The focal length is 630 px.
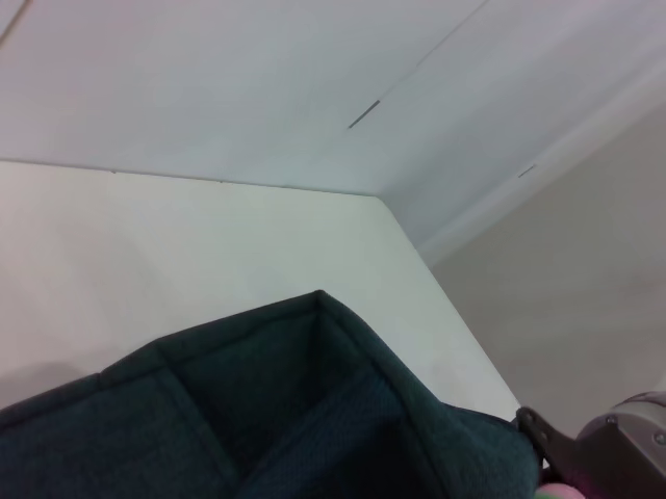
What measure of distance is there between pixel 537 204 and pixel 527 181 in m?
0.19

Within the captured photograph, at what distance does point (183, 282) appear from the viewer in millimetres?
478

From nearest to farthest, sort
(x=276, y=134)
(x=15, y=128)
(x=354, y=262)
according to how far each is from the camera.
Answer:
(x=15, y=128)
(x=276, y=134)
(x=354, y=262)

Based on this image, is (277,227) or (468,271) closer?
(277,227)

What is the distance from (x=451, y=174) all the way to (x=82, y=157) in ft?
2.10

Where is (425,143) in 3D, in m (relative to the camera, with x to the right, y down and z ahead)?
(0.125, -0.138, 0.805)

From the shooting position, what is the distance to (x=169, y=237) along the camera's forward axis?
0.50 meters

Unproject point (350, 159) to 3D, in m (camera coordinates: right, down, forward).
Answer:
(0.027, -0.106, 0.724)

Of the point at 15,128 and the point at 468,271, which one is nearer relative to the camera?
the point at 15,128

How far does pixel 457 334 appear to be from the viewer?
0.83 m

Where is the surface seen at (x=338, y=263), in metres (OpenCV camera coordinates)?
(0.014, 0.012, 0.695)

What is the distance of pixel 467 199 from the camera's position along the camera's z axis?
117.5cm

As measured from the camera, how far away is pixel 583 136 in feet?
4.02

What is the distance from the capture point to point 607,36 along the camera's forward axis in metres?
0.80

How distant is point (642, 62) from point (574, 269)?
57.8cm

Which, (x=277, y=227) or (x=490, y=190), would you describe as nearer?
(x=277, y=227)

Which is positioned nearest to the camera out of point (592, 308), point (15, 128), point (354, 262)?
point (15, 128)

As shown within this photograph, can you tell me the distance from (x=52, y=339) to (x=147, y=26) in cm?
19.0

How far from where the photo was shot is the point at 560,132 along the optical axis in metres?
1.10

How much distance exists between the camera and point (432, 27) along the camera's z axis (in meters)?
0.55

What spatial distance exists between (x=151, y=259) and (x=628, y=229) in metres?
1.22

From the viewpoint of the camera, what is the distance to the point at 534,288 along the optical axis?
1.49m

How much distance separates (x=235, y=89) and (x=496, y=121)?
493 mm
